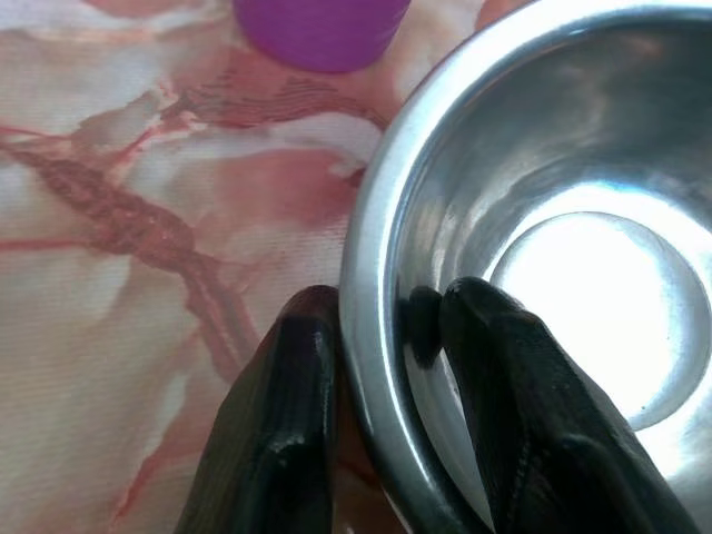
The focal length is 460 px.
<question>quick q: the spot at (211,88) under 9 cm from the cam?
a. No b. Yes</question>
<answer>a</answer>
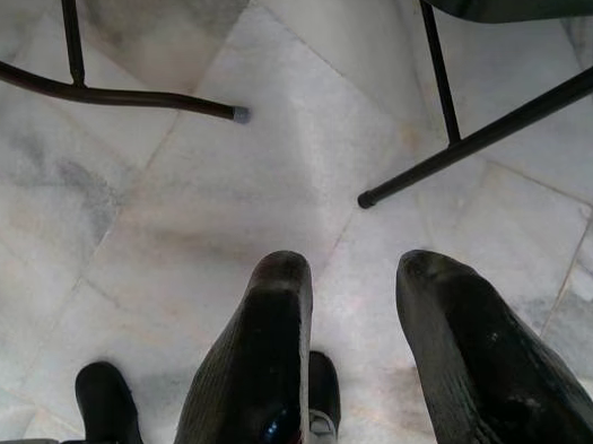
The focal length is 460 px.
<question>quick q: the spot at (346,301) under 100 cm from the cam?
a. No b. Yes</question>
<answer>b</answer>
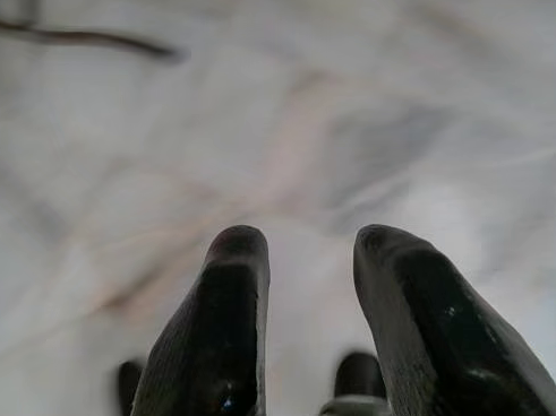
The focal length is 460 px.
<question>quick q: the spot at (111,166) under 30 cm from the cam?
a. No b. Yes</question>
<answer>a</answer>
